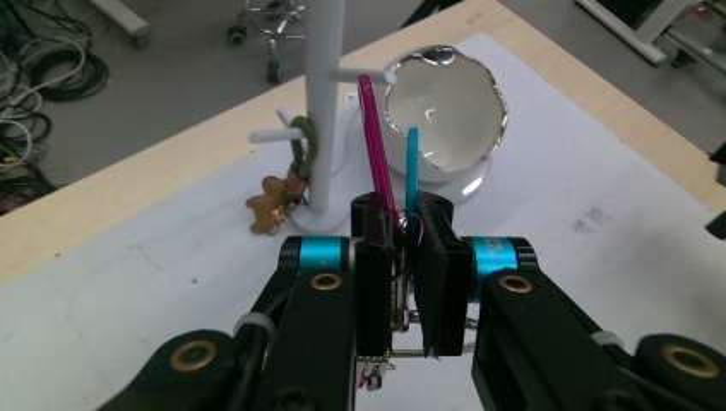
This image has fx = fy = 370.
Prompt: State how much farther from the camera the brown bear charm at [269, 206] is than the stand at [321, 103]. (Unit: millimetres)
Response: 121

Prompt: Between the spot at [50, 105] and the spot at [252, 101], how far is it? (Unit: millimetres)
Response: 1115

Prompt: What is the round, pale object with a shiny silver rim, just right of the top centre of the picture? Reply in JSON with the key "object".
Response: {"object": "bowl"}

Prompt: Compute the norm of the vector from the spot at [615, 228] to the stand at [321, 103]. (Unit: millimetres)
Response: 373

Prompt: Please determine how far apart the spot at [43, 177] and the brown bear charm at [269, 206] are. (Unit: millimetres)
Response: 1063

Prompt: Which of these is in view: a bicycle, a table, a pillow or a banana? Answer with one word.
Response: Table

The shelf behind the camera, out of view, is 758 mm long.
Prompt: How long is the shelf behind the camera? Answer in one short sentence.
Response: The shelf behind the camera is 758 mm long.

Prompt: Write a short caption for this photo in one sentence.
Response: A black gripper with teal parts reaches over a table that holds a white stand and a pale bowl with a silver rim.

